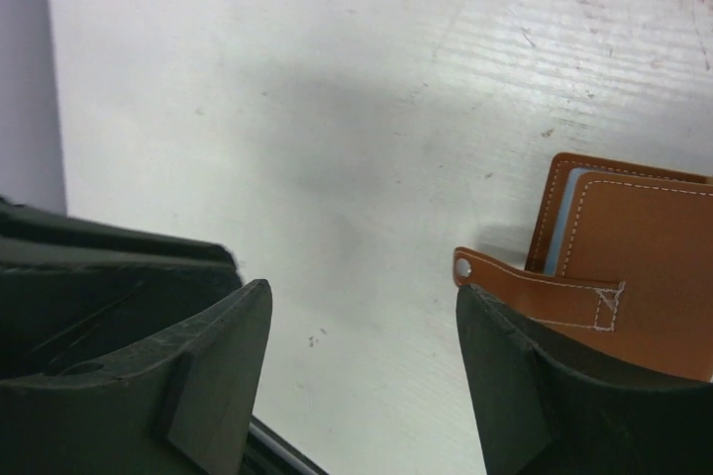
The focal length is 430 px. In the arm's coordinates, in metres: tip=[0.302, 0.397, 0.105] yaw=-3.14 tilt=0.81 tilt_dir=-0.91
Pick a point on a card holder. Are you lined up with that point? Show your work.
Card holder: at (641, 286)
Where the gripper would land if lowered vertically: (465, 231)
Gap right in the picture ~ 0.082 m
Gap up in the picture ~ -0.003 m
Picture right, in the arm's axes = (cos(yaw), sin(yaw)) = (cos(-3.14), sin(-3.14)) = (-1.000, -0.002)
Picture up, in the arm's axes = (-sin(yaw), cos(yaw)) = (0.002, -1.000)
Move = gap right * picture right + gap up * picture up = 0.082 * (-1.000, -0.002) + (-0.003) * (0.002, -1.000) = (-0.082, 0.003) m
Target = tip + move = (0.302, 0.397) + (-0.082, 0.003) = (0.220, 0.400) m
Distance to move = sqrt((-0.082)**2 + 0.003**2) = 0.082 m
Lined up (within 0.02 m)? 0.082 >= 0.02, so no
